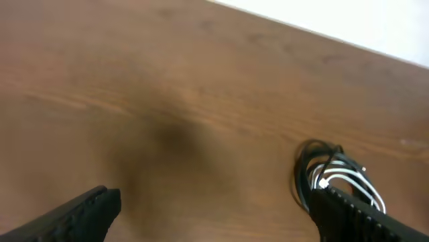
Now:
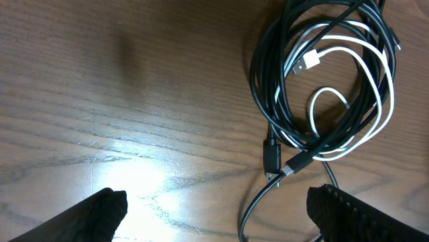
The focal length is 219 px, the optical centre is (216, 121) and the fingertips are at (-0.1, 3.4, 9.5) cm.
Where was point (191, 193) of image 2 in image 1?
out of view
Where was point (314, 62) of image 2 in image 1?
[326, 184]
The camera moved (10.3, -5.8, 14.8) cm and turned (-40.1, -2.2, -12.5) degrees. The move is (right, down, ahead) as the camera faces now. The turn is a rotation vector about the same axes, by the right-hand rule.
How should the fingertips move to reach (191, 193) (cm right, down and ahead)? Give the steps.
Same point in image 1: out of view, so can't triangulate
Depth ≈ 19.5 cm
Right of the camera = (x - centre x) × depth / focal length = (191 - 216) × 19.5 / 219 = -2.2 cm
Down from the camera = (y - centre y) × depth / focal length = (193 - 121) × 19.5 / 219 = 6.4 cm
From the fingertips = (right, down, depth) - fingertips = (-2.2, 6.4, 19.5) - (-0.1, 3.4, 9.5) = (-2.1, 3.0, 10.0) cm
If I closed now, would that point be between the fingertips? no
